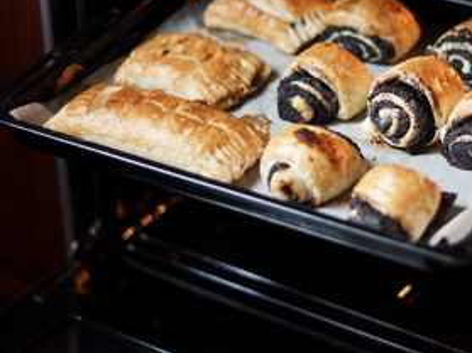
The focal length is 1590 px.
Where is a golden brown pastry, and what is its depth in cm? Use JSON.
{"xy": [164, 129], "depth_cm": 120.6}
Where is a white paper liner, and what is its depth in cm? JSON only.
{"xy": [266, 103], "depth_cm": 128.9}
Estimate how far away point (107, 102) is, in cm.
122.3
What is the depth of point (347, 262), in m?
1.35
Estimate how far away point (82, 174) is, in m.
1.36
